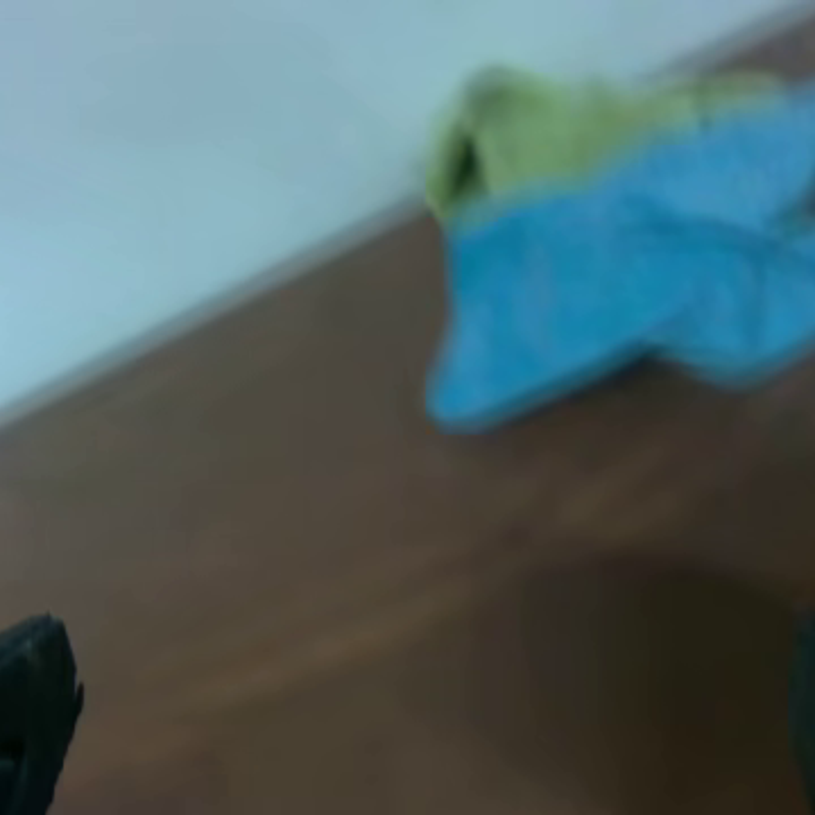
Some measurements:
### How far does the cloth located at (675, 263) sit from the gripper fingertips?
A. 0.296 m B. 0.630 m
A

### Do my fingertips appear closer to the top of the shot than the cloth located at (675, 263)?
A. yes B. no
B

